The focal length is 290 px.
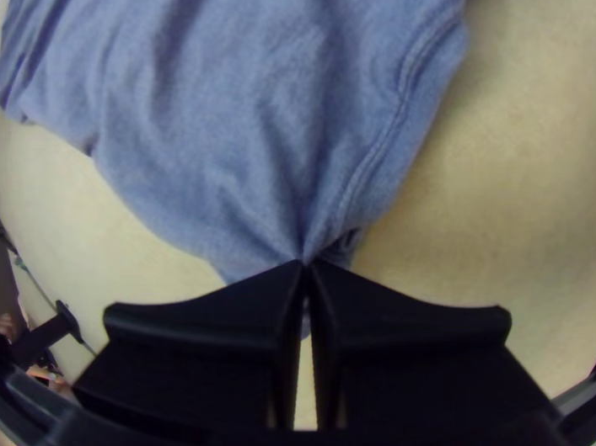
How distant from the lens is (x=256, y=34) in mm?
103

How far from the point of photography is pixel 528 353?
12.3 centimetres

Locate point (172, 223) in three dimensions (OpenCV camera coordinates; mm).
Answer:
(-67, 1, 145)

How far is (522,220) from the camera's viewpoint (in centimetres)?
10.6

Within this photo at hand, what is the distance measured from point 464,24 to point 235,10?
0.338ft

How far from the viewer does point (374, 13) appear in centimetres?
9.0

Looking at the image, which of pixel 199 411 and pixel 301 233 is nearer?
pixel 199 411

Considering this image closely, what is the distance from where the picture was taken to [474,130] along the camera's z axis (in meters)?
0.102

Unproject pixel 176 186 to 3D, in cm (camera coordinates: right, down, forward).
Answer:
(-6.3, -1.8, 14.0)

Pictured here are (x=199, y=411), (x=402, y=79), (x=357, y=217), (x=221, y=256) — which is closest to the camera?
(x=199, y=411)

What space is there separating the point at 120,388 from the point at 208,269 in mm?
133

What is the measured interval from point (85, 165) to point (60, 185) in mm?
57

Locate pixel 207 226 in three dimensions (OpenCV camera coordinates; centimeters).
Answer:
(-4.5, 0.2, 13.9)

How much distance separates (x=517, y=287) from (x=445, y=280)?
4.3 centimetres

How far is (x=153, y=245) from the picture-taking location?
6.71 inches

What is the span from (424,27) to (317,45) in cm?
4.4

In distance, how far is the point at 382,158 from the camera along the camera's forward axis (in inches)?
4.23

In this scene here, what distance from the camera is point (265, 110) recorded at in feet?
0.368

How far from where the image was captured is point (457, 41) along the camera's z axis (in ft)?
0.273

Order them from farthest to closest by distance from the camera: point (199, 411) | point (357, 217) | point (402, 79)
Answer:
point (357, 217), point (402, 79), point (199, 411)

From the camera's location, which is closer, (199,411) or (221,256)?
(199,411)

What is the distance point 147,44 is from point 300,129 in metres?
0.093

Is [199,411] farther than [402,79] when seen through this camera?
No
